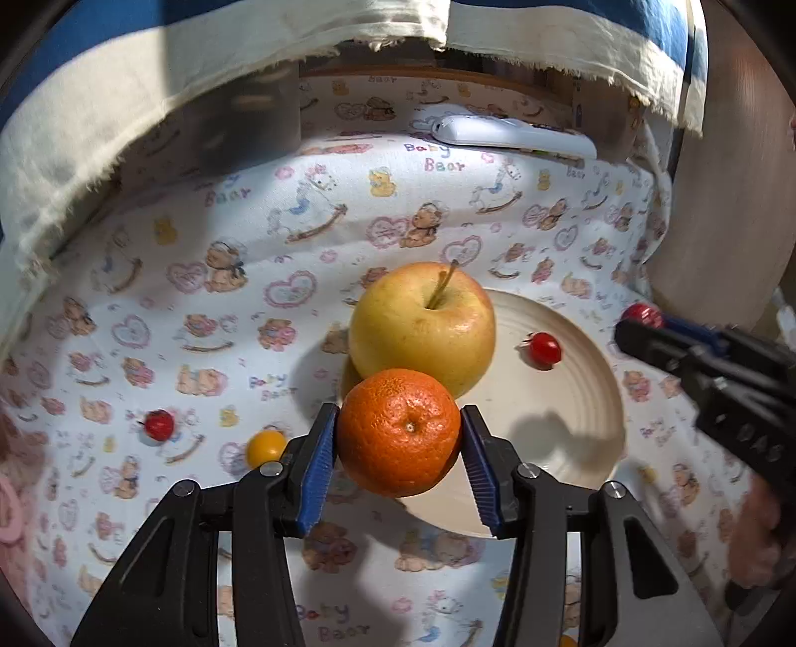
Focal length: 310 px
- To set a block down between the small red fruit at pixel 158,423 and the orange at pixel 399,421 in the image, which side of the orange at pixel 399,421 should it go on, right or left?
= left
- If the image were spun half a turn in its own plane, would the yellow apple lie to the right or left of the small red fruit at pixel 158,423?
= left
- If a slot were cut just big enough for the small red fruit at pixel 158,423 to pass through lying flat, could the orange at pixel 399,421 also pass through it?
= no
